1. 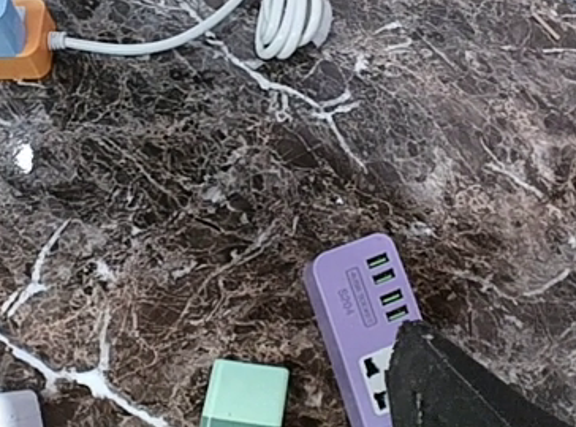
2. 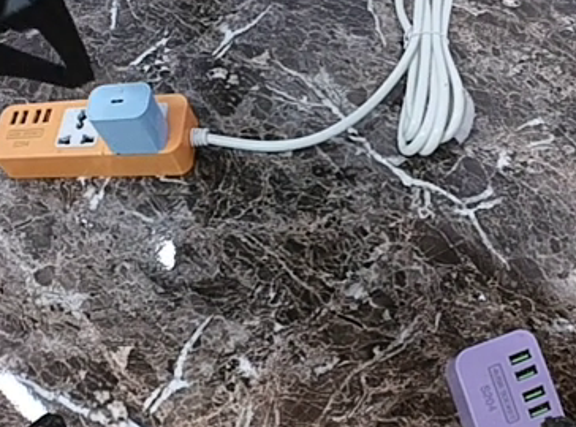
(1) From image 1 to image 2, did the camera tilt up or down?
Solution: up
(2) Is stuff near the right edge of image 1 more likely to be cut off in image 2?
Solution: yes
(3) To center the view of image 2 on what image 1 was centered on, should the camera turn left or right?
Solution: right
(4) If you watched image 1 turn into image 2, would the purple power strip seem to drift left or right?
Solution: right
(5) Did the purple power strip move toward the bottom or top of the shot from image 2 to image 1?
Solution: top
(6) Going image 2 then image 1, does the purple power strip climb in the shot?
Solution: yes
